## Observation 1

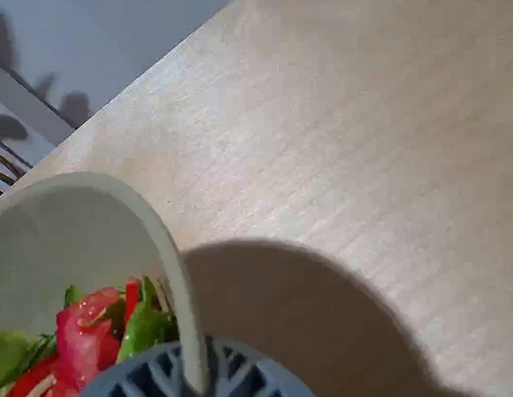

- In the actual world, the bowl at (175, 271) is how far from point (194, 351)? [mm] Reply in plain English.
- distance from the bowl at (175, 271) to point (194, 351) is roughly 24 mm
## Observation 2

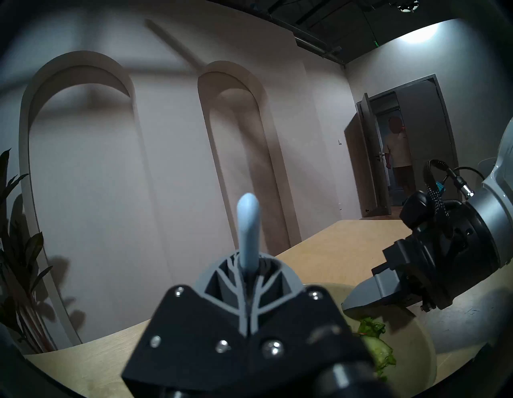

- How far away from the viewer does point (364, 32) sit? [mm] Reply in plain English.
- The depth of point (364, 32) is 3199 mm.
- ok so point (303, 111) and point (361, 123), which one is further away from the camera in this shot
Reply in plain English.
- Of point (303, 111) and point (361, 123), the more remote from the camera is point (361, 123).
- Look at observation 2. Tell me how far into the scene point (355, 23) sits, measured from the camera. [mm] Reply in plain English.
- From where the picture was taken, point (355, 23) is about 3217 mm away.
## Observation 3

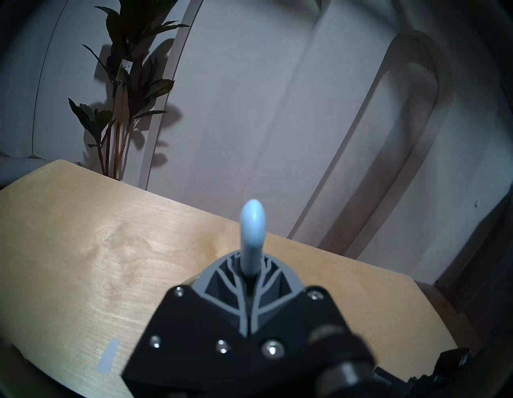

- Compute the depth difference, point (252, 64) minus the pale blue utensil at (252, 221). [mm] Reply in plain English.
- Along the optical axis, point (252, 64) lies beyond the pale blue utensil at (252, 221) by 1193 mm.
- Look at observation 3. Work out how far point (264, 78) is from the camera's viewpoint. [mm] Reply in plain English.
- By my estimate, point (264, 78) is 1315 mm from the camera.
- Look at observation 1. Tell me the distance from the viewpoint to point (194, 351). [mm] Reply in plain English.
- Seen from the camera, point (194, 351) lies at a depth of 100 mm.
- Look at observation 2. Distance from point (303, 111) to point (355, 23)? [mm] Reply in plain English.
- The segment joining point (355, 23) and point (303, 111) has a length of 3050 mm.
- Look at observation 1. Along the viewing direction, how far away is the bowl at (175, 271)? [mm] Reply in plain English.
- The scene depth at the bowl at (175, 271) is 117 mm.
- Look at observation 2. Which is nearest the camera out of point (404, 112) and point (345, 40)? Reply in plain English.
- In the depth comparison of point (404, 112) and point (345, 40), the closer one is point (404, 112).
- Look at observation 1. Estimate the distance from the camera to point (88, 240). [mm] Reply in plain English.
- Point (88, 240) appears at a camera distance of 168 mm.
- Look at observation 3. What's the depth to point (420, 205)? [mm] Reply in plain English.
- The depth of point (420, 205) is 1628 mm.
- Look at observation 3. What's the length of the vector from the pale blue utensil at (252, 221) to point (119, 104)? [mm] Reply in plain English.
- distance from the pale blue utensil at (252, 221) to point (119, 104) is roughly 1404 mm
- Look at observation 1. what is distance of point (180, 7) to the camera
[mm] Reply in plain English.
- Measured from the camera, point (180, 7) is 1446 mm away.
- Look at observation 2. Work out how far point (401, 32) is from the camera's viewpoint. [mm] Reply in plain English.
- The estimated depth of point (401, 32) from the camera is 2667 mm.
